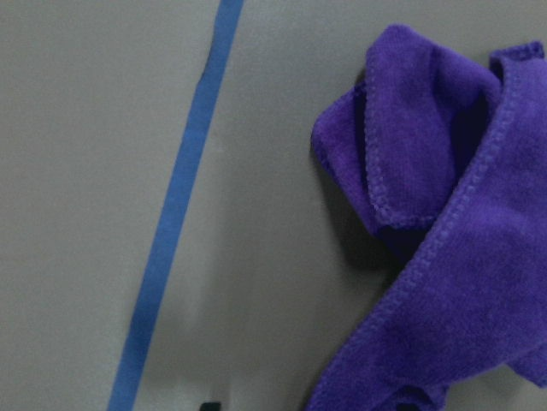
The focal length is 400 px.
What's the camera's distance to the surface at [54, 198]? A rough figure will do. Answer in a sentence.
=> Relative to the camera, the surface at [54, 198] sits at a depth of 16 cm.
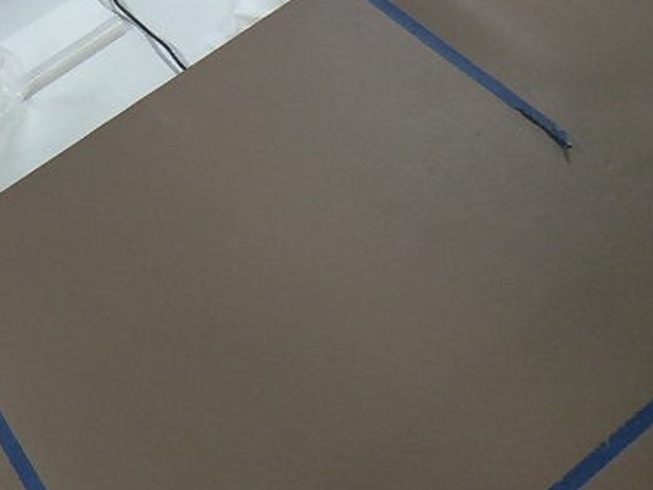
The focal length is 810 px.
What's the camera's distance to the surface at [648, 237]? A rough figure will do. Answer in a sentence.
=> Relative to the camera, the surface at [648, 237] sits at a depth of 52 cm.
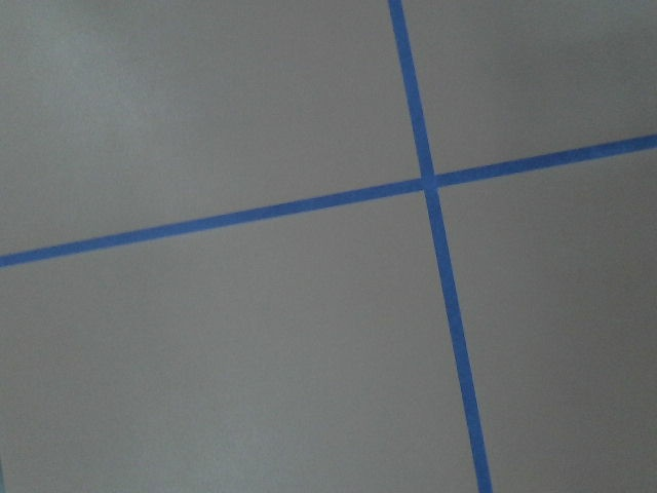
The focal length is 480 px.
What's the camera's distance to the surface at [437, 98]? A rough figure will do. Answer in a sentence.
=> Relative to the camera, the surface at [437, 98] sits at a depth of 36 cm.
